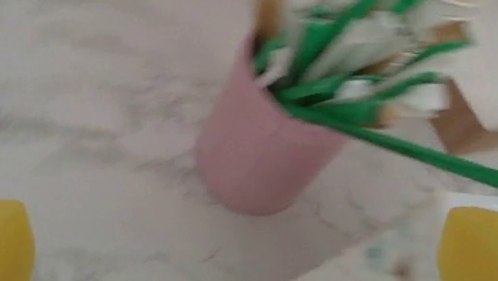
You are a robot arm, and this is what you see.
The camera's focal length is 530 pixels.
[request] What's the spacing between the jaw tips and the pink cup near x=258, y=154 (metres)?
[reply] roughly 0.277 metres
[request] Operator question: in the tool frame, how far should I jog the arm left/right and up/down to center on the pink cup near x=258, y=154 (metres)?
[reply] 0.014 metres right / 0.160 metres down
